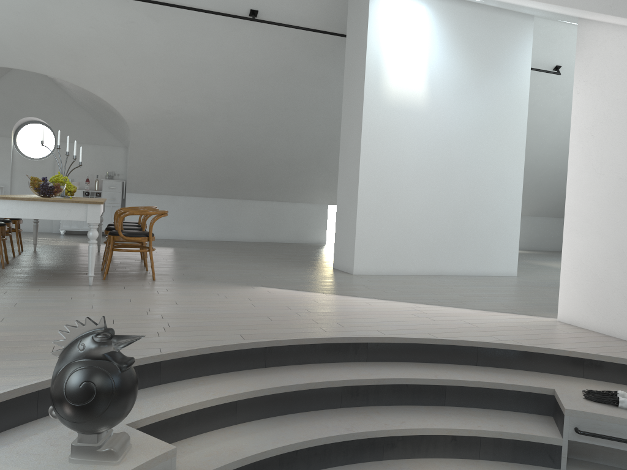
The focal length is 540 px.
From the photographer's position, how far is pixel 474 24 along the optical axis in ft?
24.9

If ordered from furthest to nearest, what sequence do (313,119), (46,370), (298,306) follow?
(313,119) → (298,306) → (46,370)

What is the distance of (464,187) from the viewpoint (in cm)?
765

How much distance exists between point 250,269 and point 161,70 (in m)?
3.69

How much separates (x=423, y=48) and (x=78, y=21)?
4.79 meters

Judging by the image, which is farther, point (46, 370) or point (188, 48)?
point (188, 48)

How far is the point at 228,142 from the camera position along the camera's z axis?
33.3 feet

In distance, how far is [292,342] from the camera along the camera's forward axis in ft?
11.6

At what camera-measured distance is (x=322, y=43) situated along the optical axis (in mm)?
8586

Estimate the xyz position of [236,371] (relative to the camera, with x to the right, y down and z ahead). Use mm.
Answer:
(-475, 942, 3354)

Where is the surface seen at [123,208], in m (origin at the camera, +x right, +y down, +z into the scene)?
(-2.56, -0.13, 7.31)

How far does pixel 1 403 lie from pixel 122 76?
7059mm

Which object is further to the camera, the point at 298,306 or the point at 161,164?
the point at 161,164

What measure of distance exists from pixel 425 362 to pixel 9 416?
2.54 m

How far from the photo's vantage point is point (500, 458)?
122 inches

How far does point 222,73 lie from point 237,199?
3.53 metres

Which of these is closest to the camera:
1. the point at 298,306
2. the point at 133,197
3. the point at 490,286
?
the point at 298,306

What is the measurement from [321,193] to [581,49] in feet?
25.5

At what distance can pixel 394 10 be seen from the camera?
7.15 meters

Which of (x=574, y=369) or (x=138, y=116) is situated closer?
(x=574, y=369)

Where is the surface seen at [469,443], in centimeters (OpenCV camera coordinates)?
(89, 128, 310)

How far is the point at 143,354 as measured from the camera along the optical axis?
302 cm

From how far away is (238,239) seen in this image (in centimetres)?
1174
